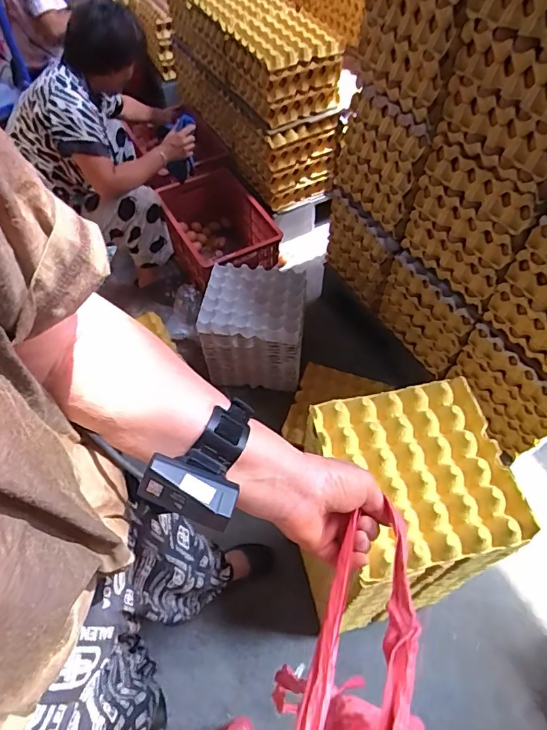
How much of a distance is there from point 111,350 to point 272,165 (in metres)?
1.643

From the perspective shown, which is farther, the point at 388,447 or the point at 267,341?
the point at 267,341

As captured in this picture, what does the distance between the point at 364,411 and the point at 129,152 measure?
1728 mm

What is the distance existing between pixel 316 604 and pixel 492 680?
0.463 meters

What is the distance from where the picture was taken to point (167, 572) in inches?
22.75

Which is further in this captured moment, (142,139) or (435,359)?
(142,139)

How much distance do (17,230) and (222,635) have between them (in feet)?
4.100

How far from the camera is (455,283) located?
1171mm

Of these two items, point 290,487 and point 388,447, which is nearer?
point 290,487

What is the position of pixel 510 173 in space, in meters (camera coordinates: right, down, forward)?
(0.456, -0.371, 0.889)

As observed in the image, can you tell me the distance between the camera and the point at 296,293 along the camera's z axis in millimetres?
1429

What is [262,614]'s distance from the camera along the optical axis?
1229mm

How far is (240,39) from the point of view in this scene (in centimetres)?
162.2

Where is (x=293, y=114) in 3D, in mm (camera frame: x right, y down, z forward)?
(72, -904, 1672)

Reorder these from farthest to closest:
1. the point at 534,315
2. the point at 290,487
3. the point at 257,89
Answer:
the point at 257,89, the point at 534,315, the point at 290,487

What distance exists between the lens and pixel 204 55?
1965 millimetres

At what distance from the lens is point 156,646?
1177 mm

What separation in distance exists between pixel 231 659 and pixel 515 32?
1.442m

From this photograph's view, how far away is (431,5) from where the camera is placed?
858 mm

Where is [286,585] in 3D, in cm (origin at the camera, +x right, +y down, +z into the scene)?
(3.5, 59.3, 125.7)

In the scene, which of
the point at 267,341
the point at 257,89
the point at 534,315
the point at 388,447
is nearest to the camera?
the point at 388,447

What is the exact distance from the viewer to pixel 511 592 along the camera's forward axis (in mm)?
1185

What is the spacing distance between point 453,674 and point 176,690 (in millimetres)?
692
